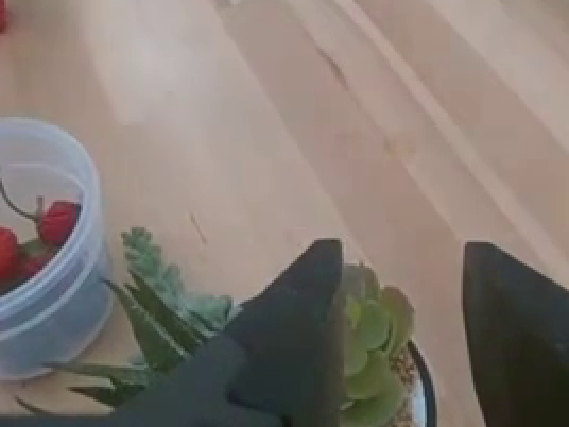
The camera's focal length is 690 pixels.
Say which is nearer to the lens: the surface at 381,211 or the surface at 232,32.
surface at 381,211
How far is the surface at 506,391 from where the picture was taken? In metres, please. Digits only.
0.086
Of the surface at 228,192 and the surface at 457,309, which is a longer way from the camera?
surface at 228,192
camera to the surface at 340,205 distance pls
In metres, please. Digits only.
0.388
